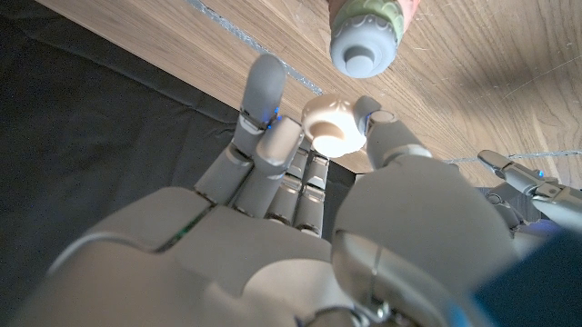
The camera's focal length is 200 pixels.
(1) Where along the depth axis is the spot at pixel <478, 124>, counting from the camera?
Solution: Estimated at 36.6 cm.
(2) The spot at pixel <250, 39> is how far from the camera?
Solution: 31.8 cm or so.
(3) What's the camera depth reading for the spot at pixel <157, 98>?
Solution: Somewhere near 46.2 cm.
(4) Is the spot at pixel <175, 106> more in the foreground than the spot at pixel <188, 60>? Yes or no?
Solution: no
